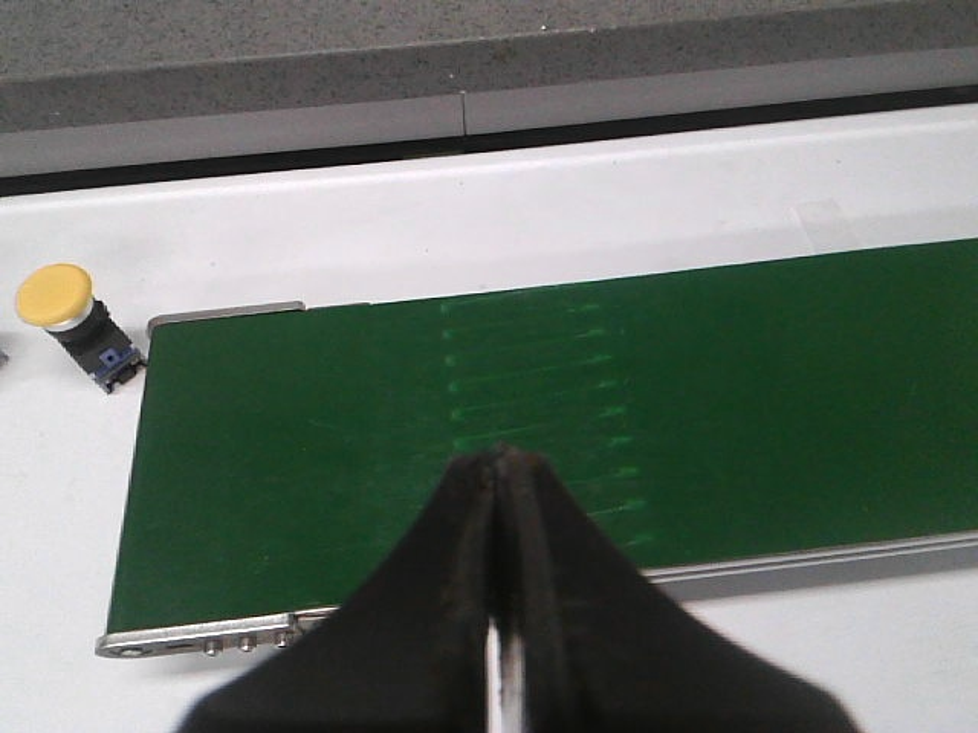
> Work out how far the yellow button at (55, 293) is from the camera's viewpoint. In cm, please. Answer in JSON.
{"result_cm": 38.8}
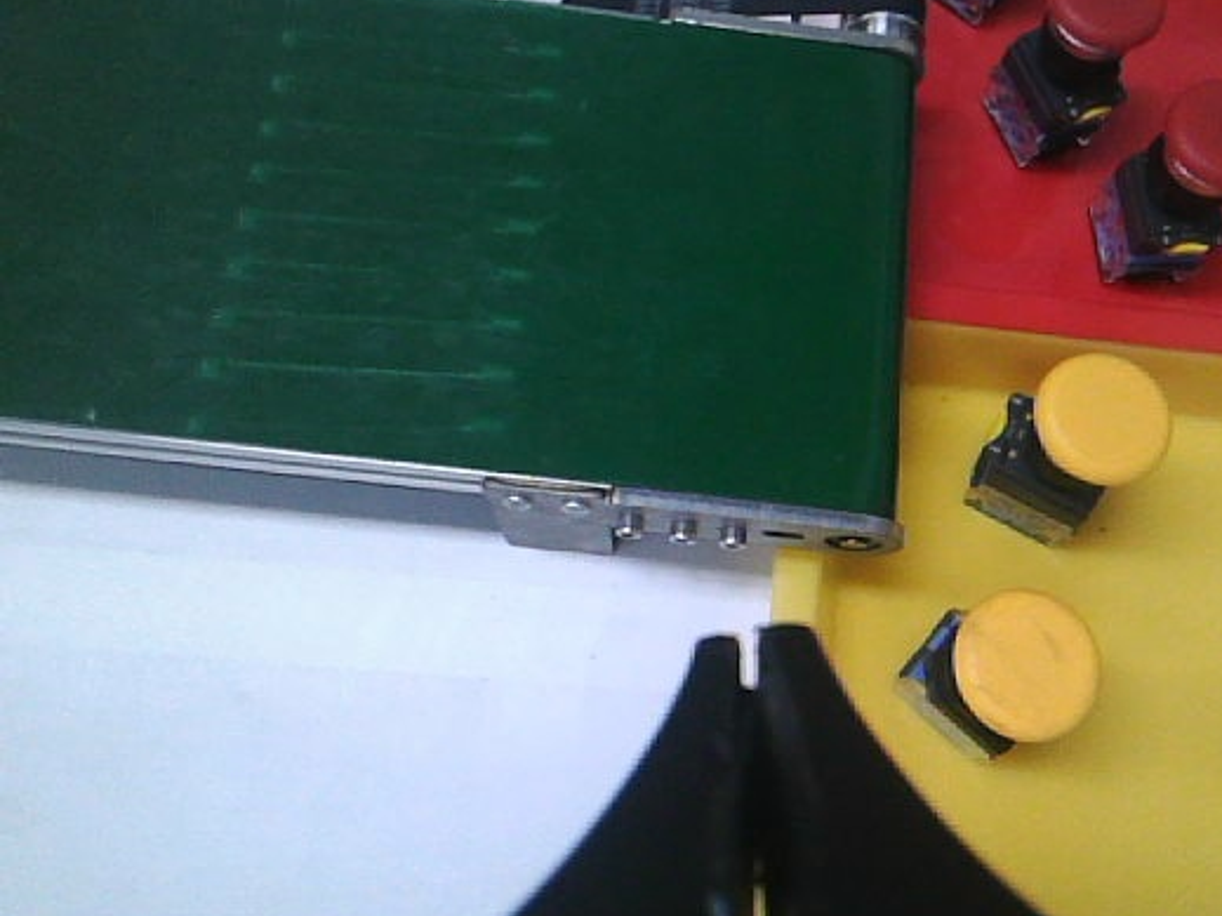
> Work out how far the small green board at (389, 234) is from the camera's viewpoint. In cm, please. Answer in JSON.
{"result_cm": 32.4}
